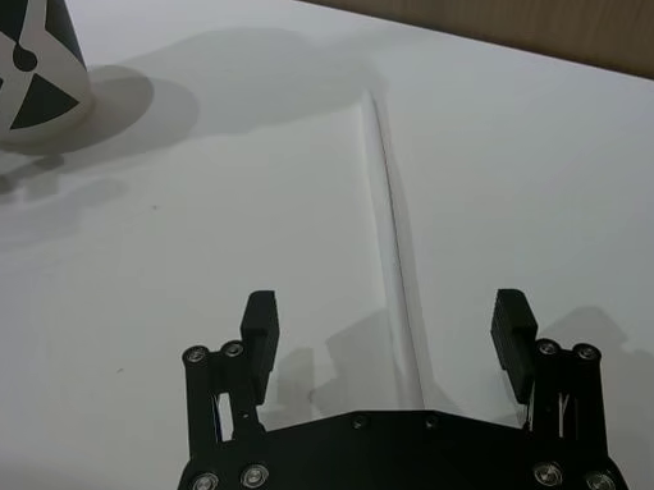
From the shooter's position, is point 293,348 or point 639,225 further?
point 639,225

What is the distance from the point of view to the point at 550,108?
0.288 meters

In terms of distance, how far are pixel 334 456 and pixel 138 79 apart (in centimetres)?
28.9

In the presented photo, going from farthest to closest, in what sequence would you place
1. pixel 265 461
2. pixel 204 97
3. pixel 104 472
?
pixel 204 97 > pixel 104 472 > pixel 265 461

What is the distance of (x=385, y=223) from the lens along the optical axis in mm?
234

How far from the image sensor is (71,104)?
285 millimetres

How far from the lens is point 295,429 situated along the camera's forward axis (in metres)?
0.120

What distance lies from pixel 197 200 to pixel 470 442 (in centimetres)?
18.2

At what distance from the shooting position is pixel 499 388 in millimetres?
182

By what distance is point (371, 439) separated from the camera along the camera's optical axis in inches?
4.54

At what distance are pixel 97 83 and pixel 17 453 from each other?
0.761 feet

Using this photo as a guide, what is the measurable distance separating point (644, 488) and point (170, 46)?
1.178 ft

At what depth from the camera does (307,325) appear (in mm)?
203

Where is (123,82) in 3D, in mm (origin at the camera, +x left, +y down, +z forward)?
(128, -102, 324)

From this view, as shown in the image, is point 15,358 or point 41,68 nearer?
point 15,358

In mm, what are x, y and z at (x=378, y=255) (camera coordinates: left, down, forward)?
(-23, 5, 225)

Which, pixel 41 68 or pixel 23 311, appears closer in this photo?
pixel 23 311

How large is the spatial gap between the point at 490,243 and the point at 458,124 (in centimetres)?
8.8

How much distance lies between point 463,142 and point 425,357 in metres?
0.133

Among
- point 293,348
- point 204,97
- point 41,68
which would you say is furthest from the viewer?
point 204,97

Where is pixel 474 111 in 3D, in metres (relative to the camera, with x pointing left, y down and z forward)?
(-0.086, -0.077, 0.289)

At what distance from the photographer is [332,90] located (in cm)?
30.9

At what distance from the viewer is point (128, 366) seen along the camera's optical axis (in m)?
0.194
